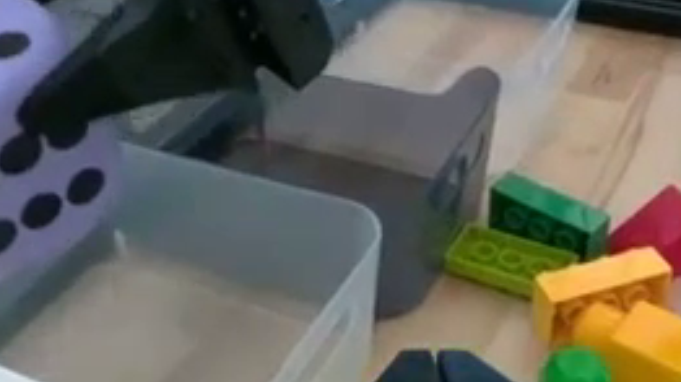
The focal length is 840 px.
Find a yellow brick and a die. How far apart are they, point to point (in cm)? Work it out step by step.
Yellow brick: at (625, 281), depth ≈ 39.6 cm
Die: at (1, 191), depth ≈ 29.4 cm
Difference across the image ≈ 25.3 cm
Depth difference = 39.6 - 29.4 = 10.2 cm
Straight-line distance = sqrt(difference across the image^2 + depth difference^2) = sqrt(25.3^2 + 10.2^2) = 27.3 cm
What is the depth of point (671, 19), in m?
0.641
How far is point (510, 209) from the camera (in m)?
0.457
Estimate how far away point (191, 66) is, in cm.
29.4
